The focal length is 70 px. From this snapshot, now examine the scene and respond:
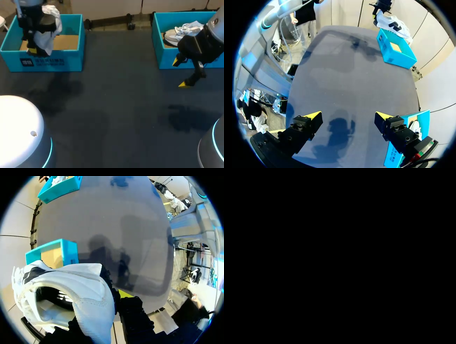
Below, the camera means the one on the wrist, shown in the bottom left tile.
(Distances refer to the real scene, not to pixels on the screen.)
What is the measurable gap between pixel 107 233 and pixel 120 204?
0.207 m

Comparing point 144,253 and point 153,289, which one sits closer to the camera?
point 144,253

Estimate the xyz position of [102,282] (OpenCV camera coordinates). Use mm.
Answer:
(-10, 23, 82)

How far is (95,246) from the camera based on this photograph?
0.357 metres

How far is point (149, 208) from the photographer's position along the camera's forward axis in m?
0.350

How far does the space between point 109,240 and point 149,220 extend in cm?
29.0

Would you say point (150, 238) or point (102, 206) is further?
point (150, 238)

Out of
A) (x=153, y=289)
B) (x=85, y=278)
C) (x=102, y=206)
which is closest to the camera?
(x=85, y=278)

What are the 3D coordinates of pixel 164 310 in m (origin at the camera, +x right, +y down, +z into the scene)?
(1.295, 1.188, 1.164)

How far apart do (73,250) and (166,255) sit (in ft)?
1.841

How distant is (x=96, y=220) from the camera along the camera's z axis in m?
0.337

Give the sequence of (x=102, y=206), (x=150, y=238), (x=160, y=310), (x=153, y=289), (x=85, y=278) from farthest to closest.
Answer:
1. (x=160, y=310)
2. (x=153, y=289)
3. (x=150, y=238)
4. (x=102, y=206)
5. (x=85, y=278)

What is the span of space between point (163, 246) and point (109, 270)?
389 mm

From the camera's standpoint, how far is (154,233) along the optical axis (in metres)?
0.376

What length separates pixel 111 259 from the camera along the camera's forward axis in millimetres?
373

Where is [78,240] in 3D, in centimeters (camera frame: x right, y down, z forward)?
(-16.7, -10.7, 34.4)

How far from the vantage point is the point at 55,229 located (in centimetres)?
31.5

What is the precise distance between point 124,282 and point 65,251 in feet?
1.094

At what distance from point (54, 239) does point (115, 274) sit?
40.9cm

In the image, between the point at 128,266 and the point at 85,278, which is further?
the point at 128,266

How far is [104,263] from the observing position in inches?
14.66

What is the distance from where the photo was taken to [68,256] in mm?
252

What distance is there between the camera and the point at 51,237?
320mm
